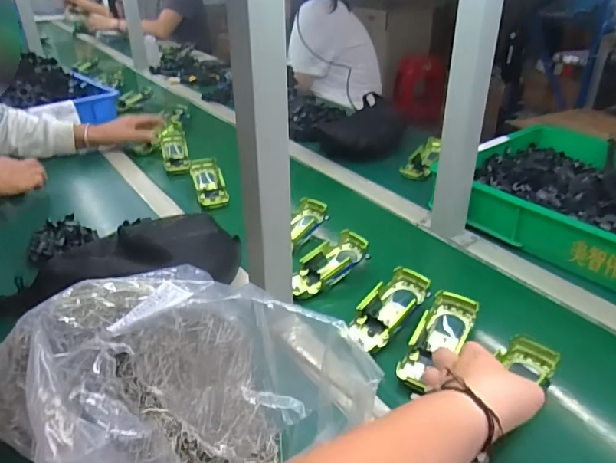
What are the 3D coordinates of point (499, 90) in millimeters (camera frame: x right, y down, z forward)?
(953, -701, 2441)

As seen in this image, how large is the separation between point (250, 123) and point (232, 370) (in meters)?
0.256

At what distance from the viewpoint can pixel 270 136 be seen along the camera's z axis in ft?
1.612

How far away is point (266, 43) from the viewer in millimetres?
450

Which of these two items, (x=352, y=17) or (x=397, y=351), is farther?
(x=352, y=17)

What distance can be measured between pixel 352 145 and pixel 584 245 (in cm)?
49.2

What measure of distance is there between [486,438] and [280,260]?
0.955ft

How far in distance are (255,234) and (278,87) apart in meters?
0.160

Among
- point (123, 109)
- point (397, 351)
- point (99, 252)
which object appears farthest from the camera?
point (123, 109)

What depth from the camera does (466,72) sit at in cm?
66.2

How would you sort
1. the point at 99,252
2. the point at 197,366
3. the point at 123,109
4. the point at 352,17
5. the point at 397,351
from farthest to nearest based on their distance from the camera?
the point at 352,17
the point at 123,109
the point at 99,252
the point at 397,351
the point at 197,366

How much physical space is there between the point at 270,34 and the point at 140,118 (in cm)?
78.6

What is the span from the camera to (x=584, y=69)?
7.609 ft

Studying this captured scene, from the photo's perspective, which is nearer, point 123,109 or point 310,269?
point 310,269

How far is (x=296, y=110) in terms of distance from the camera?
1.301 m

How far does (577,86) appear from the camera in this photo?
7.729 feet

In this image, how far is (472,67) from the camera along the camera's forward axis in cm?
65.5

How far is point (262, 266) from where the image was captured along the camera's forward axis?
1.836ft

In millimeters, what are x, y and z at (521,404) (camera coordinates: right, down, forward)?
(161, 130, 369)

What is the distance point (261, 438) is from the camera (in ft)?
1.470

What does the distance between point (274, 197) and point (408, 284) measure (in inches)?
9.19

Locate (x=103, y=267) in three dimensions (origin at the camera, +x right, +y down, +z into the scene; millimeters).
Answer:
(-274, 48, 655)

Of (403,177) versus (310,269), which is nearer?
(310,269)
